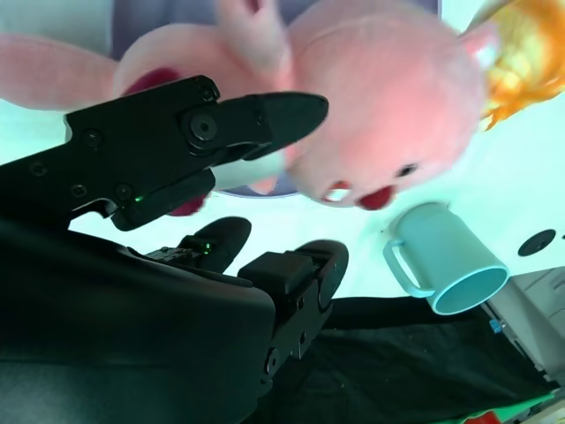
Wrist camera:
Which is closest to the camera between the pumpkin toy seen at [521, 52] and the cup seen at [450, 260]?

The pumpkin toy is nearer.

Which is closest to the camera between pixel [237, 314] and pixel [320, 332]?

Pixel [237, 314] is nearer.

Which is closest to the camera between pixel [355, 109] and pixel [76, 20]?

Pixel [355, 109] is nearer.

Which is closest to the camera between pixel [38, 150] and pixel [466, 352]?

Pixel [38, 150] is nearer.

